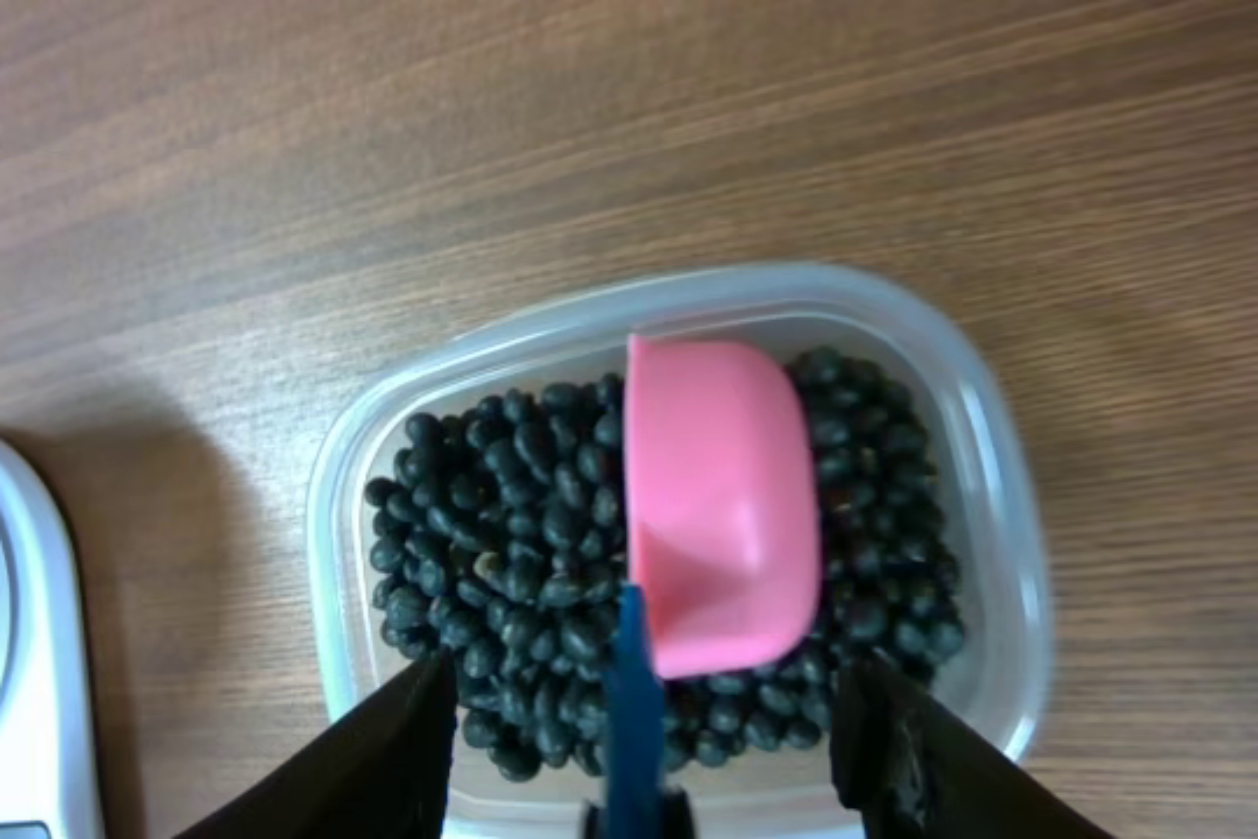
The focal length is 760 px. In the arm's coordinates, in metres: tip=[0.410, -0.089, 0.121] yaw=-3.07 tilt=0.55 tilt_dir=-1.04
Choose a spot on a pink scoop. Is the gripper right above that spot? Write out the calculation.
Pink scoop: at (723, 513)
Going straight down, the gripper lands at: (721, 623)
Gap right in the image ≈ 0.000 m
Gap up in the image ≈ 0.020 m
Image right, in the arm's axes = (cos(yaw), sin(yaw)) = (cos(-3.07), sin(-3.07)) = (-0.997, -0.072)
Image up, in the arm's axes = (-sin(yaw), cos(yaw)) = (0.072, -0.997)
Move = gap right * image right + gap up * image up = 0.000 * (-0.997, -0.072) + 0.020 * (0.072, -0.997) = (0.001, -0.020) m
Target = tip + move = (0.410, -0.089) + (0.001, -0.020) = (0.411, -0.109) m
Distance to move = sqrt(0.001^2 + (-0.020)^2) = 0.02002 m
Lined up (within 0.02 m)? 0.02002 >= 0.02, so no
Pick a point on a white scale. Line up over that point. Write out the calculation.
White scale: at (3, 679)
Going straight down, the gripper lands at: (721, 623)
Gap right in the image ≈ -0.282 m
Gap up in the image ≈ -0.053 m
Image right, in the arm's axes = (cos(yaw), sin(yaw)) = (cos(-3.07), sin(-3.07)) = (-0.997, -0.072)
Image up, in the arm's axes = (-sin(yaw), cos(yaw)) = (0.072, -0.997)
Move = gap right * image right + gap up * image up = -0.282 * (-0.997, -0.072) + (-0.053) * (0.072, -0.997) = (0.277, 0.073) m
Target = tip + move = (0.410, -0.089) + (0.277, 0.073) = (0.687, -0.016) m
Distance to move = sqrt(0.277^2 + 0.073^2) = 0.286 m
Lined up before the move (within 0.02 m)? 0.286 >= 0.02, so no
